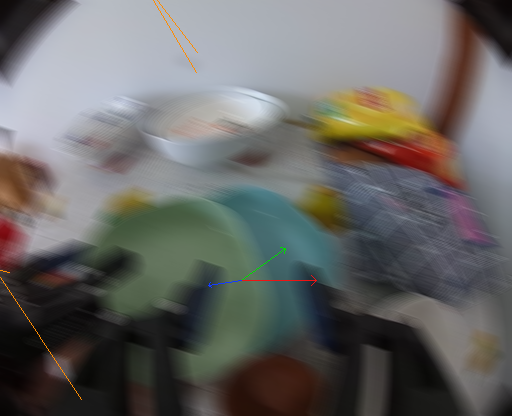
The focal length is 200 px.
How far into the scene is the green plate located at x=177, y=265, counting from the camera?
15.1 centimetres

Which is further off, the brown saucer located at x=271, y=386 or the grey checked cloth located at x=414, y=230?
the grey checked cloth

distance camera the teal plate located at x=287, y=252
18.5 centimetres

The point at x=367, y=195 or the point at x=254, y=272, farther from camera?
the point at x=367, y=195

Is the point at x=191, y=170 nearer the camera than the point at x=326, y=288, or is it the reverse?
the point at x=326, y=288

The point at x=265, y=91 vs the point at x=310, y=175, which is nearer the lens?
the point at x=310, y=175

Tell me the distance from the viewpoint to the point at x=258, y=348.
11.4 centimetres

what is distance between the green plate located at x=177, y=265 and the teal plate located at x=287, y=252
10.1 centimetres

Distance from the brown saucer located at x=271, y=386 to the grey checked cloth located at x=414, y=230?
17.2 centimetres

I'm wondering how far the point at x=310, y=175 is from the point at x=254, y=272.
18.2 centimetres

